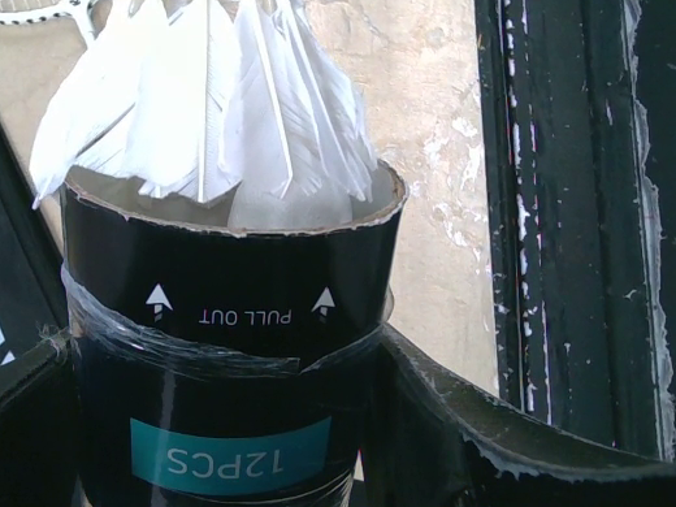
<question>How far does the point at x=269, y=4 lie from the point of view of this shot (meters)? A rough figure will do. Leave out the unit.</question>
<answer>0.09</answer>
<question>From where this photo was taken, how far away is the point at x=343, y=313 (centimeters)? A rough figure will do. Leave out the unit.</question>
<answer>9</answer>
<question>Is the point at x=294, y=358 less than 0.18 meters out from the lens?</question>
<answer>Yes.</answer>
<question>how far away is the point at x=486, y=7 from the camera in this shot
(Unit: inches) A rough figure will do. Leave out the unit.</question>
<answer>13</answer>
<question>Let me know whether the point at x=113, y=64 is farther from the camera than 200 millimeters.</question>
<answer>No.</answer>
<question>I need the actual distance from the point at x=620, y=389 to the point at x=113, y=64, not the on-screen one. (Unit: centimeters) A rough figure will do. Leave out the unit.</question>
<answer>30</answer>
